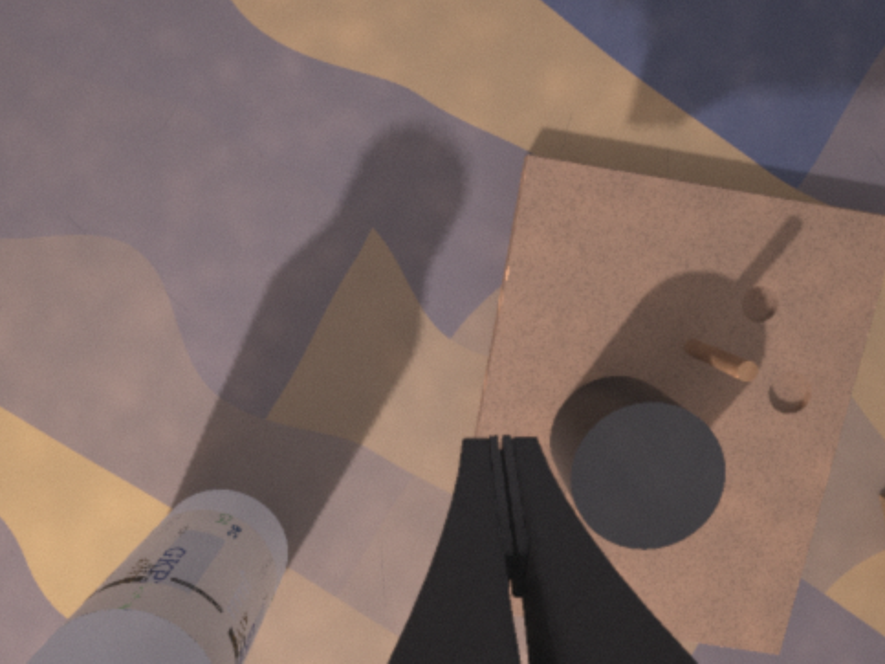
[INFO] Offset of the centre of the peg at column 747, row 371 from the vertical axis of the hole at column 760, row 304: 1.0 inches
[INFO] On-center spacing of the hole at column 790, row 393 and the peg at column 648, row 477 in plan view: 2.4 inches
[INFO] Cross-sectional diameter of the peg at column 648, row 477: 1.8 inches
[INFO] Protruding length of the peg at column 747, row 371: 1.3 inches
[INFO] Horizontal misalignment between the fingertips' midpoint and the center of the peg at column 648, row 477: 2.1 inches
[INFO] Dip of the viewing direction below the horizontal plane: 80 deg
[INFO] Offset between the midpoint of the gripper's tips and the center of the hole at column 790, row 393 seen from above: 4.2 inches
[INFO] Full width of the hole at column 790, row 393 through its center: 0.6 inches
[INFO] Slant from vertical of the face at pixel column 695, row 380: 90 deg
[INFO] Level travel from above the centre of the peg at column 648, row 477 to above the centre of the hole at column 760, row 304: 2.6 inches
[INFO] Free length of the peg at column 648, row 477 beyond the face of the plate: 1.2 inches
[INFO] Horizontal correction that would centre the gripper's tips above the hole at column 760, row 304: 3.9 inches
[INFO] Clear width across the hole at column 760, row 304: 0.5 inches
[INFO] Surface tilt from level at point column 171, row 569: 90 deg
